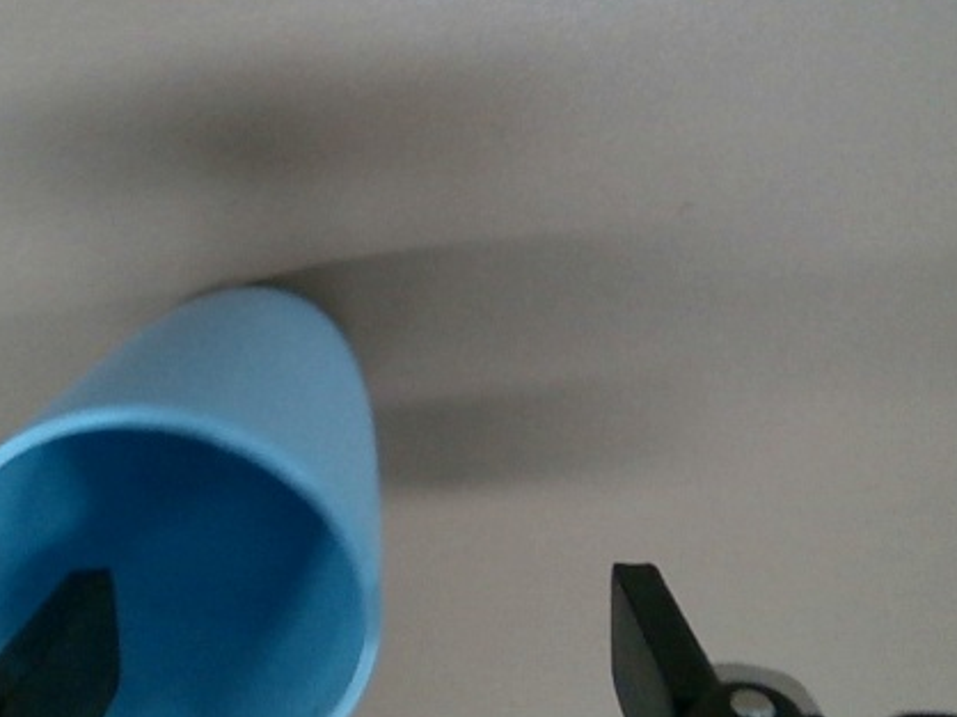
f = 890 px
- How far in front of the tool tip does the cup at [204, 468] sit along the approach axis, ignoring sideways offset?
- 8 centimeters
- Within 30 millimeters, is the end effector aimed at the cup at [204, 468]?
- no
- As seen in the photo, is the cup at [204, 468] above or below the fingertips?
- above
